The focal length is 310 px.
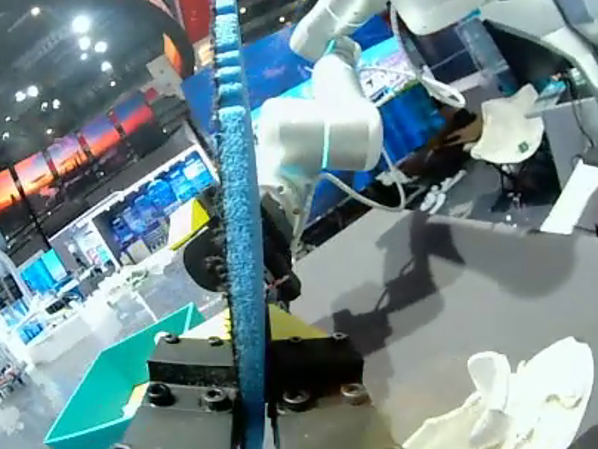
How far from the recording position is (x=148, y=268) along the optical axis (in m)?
5.96

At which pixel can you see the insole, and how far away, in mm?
(237, 254), 66 mm

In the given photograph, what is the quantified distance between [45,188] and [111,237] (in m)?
2.10

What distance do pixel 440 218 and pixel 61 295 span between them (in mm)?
6483

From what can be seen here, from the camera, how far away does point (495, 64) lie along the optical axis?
1769 mm

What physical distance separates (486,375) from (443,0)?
16.22 inches

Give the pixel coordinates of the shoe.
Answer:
[511,417]

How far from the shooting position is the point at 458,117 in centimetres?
379.1

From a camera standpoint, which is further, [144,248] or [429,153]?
[144,248]

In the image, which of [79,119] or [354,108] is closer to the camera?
[354,108]

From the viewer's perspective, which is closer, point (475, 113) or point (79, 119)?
point (475, 113)

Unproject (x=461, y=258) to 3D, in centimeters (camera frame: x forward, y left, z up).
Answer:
(53.1, -30.5, -6.9)

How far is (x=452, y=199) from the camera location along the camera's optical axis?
2.39 m

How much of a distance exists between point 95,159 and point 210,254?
24.306ft

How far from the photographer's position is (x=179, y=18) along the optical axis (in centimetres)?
463.3

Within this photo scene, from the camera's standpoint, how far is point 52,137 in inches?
214.98

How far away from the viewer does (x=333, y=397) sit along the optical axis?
7.0cm

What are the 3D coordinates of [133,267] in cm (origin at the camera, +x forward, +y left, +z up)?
(606.9, 352.3, -99.9)

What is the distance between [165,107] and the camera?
6322 millimetres
